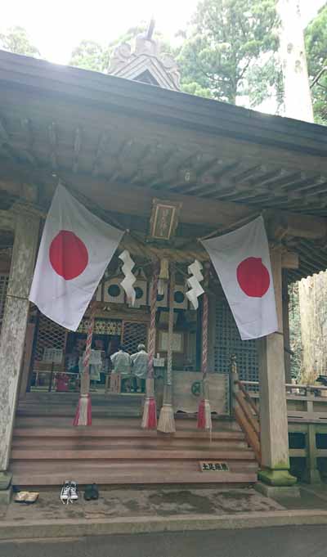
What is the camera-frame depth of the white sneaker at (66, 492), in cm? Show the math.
Edges: (67, 481), (64, 503)
Physical size parallel to the image plane ~ 28.3 cm
Apparent size = sqrt((67 - 64)**2 + (503 - 481)**2) = 22 px
Focal length ~ 350 px
Distance from the camera = focal length * physical size / apparent size = 350 * 28.3 / 22 = 450.2 cm
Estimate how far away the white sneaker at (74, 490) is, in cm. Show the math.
Edges: (74, 481), (73, 502)
Physical size parallel to the image plane ~ 26.2 cm
Apparent size = sqrt((74 - 73)**2 + (502 - 481)**2) = 21 px
Distance from the camera = focal length * physical size / apparent size = 350 * 26.2 / 21 = 436.7 cm
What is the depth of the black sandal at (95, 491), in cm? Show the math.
Edges: (95, 484), (95, 500)
Physical size parallel to the image plane ~ 20.8 cm
Apparent size = 500 - 484 = 16 px
Distance from the camera = focal length * physical size / apparent size = 350 * 20.8 / 16 = 455.0 cm
